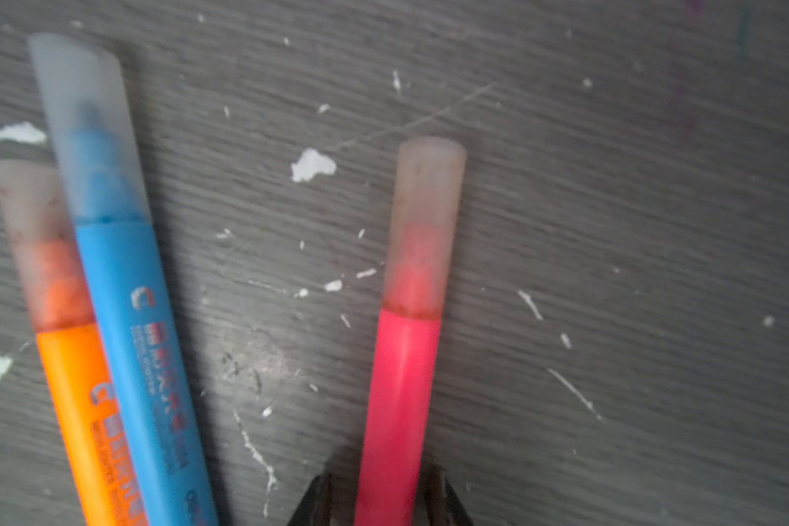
Is the blue pen seen at (132, 309) left or right of the robot hand?
A: left B: right
Answer:
A
Along the approach direction, how far must the gripper still advance to reach the blue pen seen at (132, 309)?
Answer:
0.009 meters
Quick sanity check: is the pink pen seen at (400, 393) closer than 0.01 meters to the end effector tips?
A: Yes B: No
Answer:
B
